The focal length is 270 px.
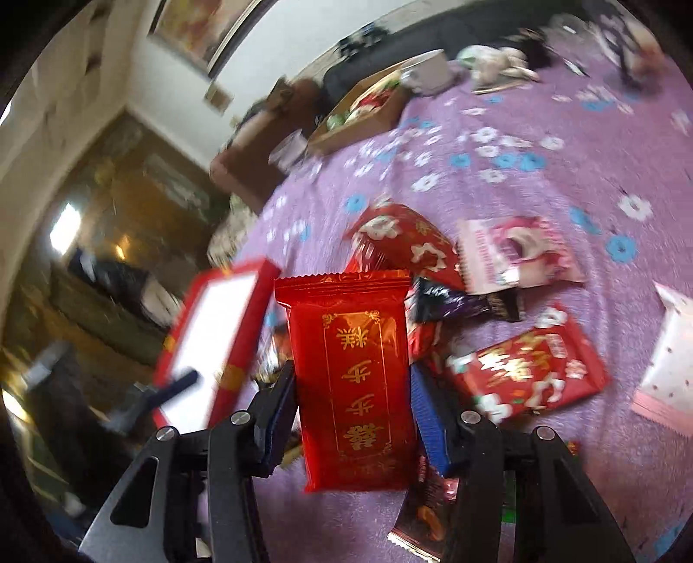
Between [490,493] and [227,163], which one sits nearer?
[490,493]

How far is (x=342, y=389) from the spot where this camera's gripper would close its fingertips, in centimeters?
2.4

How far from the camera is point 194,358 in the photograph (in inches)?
13.94

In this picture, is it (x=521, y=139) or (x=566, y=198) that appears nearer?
(x=566, y=198)

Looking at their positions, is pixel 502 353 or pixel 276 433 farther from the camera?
pixel 502 353

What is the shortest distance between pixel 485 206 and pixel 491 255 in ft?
0.234

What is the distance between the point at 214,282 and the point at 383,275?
0.407 metres

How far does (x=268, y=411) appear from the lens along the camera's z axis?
80 millimetres

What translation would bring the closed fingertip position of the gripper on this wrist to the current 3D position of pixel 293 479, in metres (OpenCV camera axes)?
(-0.045, 0.094, 0.028)

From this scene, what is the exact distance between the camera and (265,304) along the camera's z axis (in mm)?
285

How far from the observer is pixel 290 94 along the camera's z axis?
1.181 metres

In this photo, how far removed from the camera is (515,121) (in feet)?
0.611

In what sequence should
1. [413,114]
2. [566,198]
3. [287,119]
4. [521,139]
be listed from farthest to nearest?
1. [287,119]
2. [413,114]
3. [521,139]
4. [566,198]

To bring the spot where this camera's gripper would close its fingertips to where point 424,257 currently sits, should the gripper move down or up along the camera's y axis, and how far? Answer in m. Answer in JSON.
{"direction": "up", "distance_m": 0.059}

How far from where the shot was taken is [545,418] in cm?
9.1

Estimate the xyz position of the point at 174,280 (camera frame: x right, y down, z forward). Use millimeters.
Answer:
(-2056, -212, 2568)

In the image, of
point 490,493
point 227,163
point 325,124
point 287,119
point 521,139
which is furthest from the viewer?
point 287,119

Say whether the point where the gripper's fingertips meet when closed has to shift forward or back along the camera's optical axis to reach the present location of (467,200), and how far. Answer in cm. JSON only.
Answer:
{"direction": "forward", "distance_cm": 5.4}

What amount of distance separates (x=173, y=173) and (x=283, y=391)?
11.536 ft

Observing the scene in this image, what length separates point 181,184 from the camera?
251.8cm

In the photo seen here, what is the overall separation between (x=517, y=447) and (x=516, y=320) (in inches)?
3.18

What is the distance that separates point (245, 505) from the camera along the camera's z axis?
4.3 cm

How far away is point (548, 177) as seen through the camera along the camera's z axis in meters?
0.142

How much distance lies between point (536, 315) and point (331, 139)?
41.8 centimetres

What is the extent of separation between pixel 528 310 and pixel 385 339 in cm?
8.3

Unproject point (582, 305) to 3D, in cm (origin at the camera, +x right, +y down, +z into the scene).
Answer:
(11.9, 0.4, 10.1)

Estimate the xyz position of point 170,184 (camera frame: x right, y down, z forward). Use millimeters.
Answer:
(-2178, -1362, 2417)
